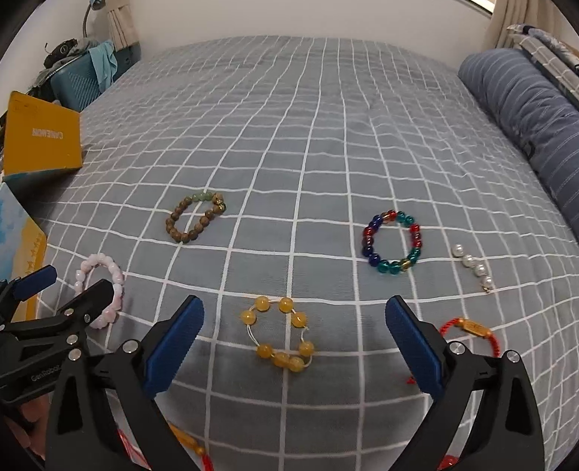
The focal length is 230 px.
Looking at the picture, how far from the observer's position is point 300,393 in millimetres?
120

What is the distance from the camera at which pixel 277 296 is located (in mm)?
159

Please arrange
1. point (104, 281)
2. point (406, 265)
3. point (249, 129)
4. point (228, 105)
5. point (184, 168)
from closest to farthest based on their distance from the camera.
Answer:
point (104, 281) < point (406, 265) < point (184, 168) < point (249, 129) < point (228, 105)

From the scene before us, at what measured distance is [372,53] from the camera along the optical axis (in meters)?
0.579

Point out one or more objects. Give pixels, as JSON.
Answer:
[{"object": "brown wooden bracelet", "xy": [195, 217]}, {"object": "striped blue pillow", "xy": [530, 115]}, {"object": "short pearl strand", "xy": [473, 267]}, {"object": "multicoloured glass bracelet", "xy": [393, 243]}, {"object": "pink bracelet", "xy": [116, 277]}, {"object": "yellow bead bracelet", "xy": [280, 338]}]

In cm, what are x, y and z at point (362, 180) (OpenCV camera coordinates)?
(8.0, -6.1, 23.9)

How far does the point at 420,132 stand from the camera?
13.39 inches

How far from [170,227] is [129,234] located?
5.2 cm

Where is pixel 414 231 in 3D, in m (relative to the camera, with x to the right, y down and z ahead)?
(0.116, -0.004, 0.192)

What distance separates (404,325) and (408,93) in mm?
613

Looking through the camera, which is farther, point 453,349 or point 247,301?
point 247,301

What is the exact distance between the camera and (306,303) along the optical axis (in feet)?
0.512

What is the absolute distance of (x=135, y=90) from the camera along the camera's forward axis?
21.53 inches

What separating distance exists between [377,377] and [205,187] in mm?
234

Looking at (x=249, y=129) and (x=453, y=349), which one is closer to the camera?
(x=453, y=349)

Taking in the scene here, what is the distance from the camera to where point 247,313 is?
149mm

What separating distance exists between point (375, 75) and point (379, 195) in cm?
54.5

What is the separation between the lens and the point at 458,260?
0.174 m
